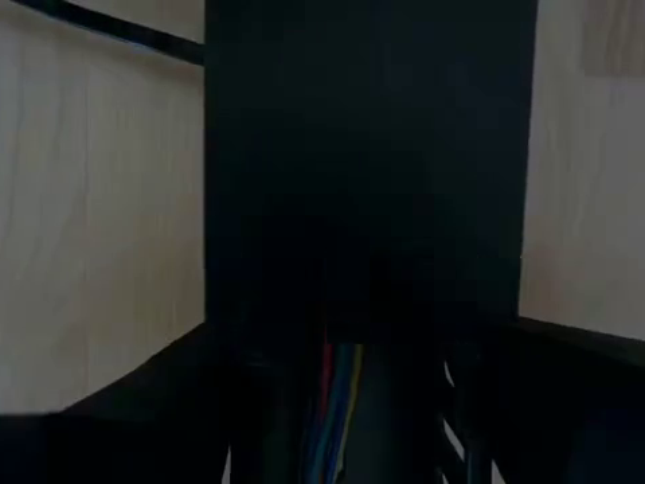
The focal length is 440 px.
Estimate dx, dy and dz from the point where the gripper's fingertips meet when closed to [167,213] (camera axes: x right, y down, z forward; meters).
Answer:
(-0.049, -0.028, 0.008)

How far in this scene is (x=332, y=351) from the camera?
0.091 m

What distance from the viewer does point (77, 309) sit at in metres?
0.119

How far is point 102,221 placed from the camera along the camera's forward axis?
0.117m

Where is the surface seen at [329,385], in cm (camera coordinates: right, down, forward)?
(0.1, 3.0, 9.2)

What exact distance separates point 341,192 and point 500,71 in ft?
0.130

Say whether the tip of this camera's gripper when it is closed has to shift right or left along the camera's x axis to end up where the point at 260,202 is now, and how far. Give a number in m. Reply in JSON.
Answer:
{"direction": "left", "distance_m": 0.019}

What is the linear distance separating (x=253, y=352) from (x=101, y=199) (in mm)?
67

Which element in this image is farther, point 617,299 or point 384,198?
point 617,299

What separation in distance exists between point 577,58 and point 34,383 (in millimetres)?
175

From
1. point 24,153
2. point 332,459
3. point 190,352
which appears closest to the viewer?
point 190,352

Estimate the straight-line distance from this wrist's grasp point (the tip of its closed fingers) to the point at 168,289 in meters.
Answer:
0.051

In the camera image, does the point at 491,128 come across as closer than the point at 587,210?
Yes

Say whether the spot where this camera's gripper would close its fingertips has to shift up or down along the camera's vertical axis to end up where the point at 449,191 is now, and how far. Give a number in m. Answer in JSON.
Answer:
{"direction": "up", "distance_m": 0.030}

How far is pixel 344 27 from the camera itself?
87 millimetres

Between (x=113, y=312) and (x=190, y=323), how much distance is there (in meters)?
0.022

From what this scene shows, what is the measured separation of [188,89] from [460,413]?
0.340 feet

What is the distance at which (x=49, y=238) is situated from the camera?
4.61 inches

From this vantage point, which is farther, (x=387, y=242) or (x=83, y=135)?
(x=83, y=135)

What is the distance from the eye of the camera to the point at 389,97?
89 mm

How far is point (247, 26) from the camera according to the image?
0.086 m

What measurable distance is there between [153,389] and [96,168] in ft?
0.256

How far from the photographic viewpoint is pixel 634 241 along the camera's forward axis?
0.400 feet

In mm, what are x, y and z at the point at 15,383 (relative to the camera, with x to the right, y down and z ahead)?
(-88, 41, 120)

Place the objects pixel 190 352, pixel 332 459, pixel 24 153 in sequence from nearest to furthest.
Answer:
pixel 190 352
pixel 332 459
pixel 24 153

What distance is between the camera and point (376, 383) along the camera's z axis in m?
0.093

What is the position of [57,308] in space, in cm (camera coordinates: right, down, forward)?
(-7.5, 1.9, 11.9)
